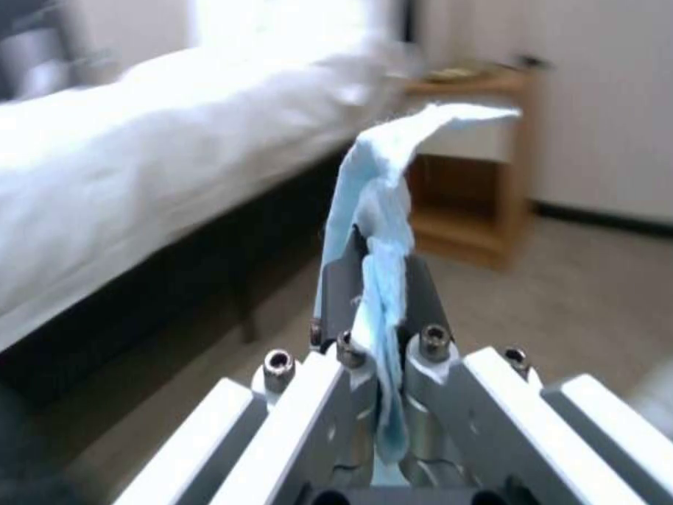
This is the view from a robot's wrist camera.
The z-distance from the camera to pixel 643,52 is 41.5 in.
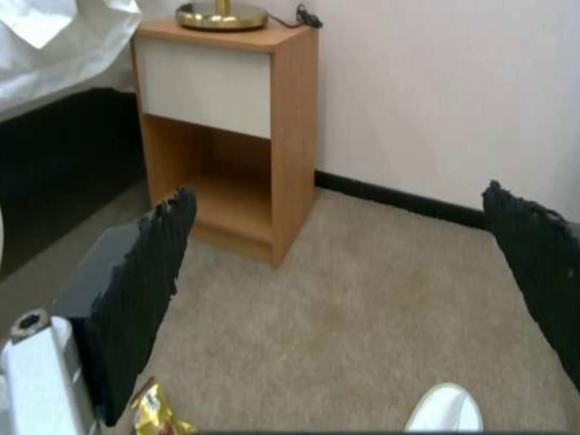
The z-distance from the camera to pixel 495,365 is 28.7 in.
